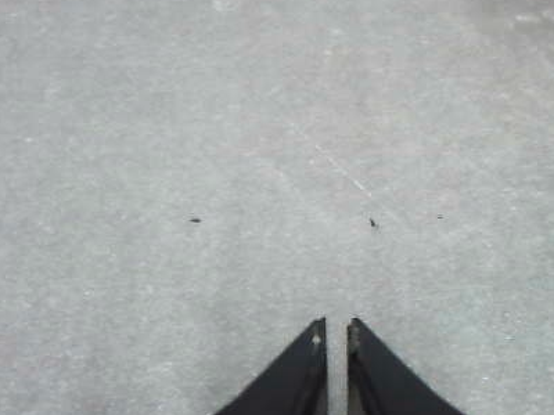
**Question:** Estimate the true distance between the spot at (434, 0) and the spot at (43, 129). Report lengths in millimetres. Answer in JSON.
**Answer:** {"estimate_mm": 237}

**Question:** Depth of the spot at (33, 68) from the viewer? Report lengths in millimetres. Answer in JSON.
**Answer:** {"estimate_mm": 340}

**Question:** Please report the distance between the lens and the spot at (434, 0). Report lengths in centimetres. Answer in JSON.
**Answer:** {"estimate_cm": 38.2}

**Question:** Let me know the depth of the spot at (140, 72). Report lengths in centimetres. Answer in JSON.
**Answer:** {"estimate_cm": 33.3}

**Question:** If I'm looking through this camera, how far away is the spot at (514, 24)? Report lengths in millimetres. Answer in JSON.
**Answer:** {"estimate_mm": 358}

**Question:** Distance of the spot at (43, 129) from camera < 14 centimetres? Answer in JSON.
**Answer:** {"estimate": false}

